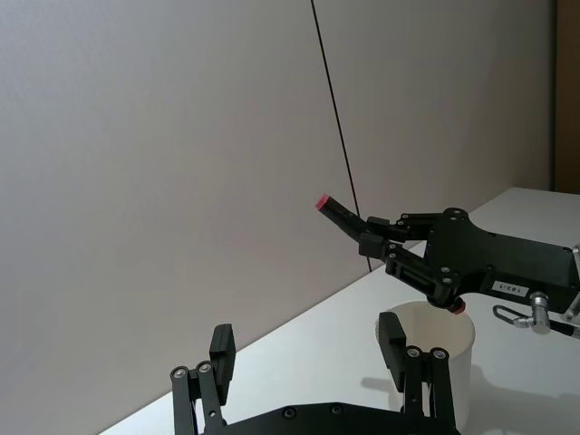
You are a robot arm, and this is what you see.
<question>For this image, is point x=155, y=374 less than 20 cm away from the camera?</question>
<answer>no</answer>
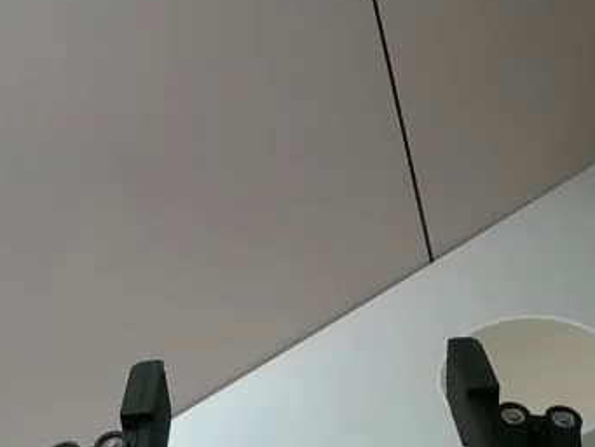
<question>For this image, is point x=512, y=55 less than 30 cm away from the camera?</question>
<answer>no</answer>
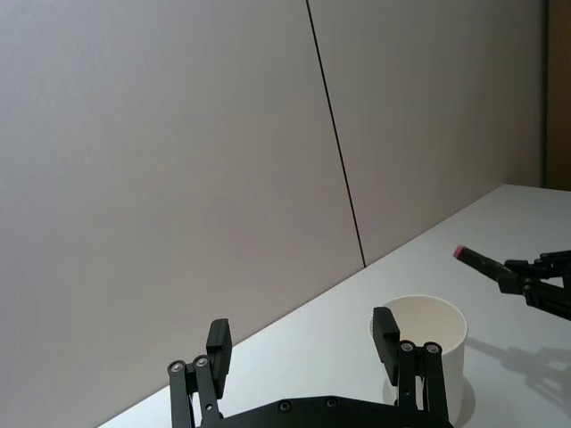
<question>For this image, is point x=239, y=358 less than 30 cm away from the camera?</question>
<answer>no</answer>
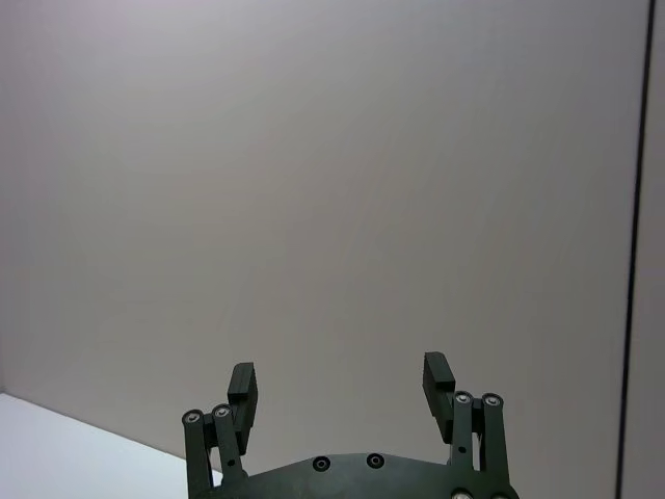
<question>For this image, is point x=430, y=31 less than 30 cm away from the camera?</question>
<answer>no</answer>
